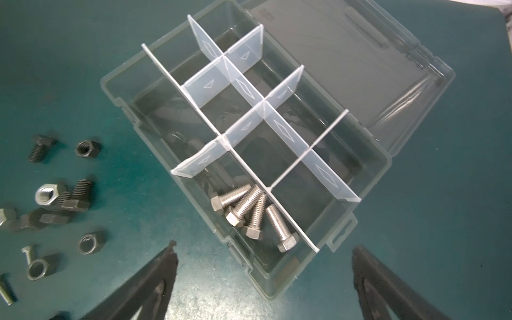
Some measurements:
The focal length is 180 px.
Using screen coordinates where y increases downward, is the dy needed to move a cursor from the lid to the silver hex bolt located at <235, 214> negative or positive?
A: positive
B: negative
A
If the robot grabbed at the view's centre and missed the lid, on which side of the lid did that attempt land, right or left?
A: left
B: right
A
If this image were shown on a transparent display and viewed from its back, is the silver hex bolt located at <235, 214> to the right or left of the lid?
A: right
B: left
A
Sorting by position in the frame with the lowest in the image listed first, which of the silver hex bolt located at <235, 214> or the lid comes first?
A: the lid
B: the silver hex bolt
B
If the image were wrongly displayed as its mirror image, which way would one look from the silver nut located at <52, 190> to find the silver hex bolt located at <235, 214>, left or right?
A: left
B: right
A
